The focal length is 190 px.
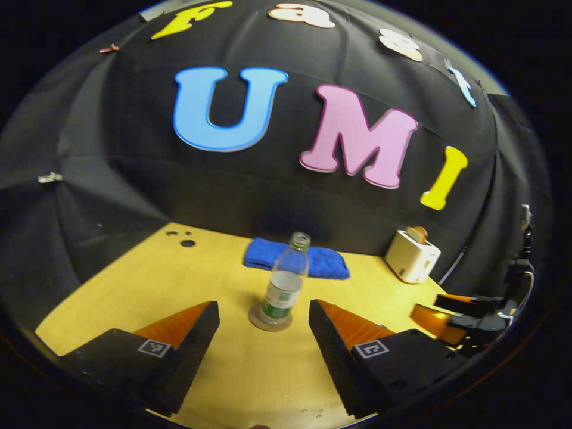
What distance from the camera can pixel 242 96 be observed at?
434 millimetres

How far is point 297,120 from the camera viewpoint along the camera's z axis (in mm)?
482

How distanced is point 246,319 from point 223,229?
1.267 feet

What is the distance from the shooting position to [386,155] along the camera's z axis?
531mm

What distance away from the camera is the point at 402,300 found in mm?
459

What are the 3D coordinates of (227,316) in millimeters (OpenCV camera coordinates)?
(-122, 251, 345)

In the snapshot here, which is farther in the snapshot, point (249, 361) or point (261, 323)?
point (261, 323)

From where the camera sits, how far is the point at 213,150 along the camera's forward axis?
19.76 inches

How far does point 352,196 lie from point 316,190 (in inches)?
4.96

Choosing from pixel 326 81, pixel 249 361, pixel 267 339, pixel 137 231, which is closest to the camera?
pixel 249 361

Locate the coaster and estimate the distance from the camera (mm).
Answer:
(266, 326), 336 mm

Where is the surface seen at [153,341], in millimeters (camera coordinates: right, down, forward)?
(-68, 78, 61)

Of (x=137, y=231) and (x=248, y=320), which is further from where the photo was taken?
(x=137, y=231)

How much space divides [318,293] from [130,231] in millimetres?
739

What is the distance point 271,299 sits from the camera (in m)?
0.314

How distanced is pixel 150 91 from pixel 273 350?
0.881 m

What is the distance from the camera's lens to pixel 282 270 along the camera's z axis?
0.301 metres

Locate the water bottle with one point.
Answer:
[285, 279]

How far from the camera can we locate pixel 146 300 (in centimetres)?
30.8
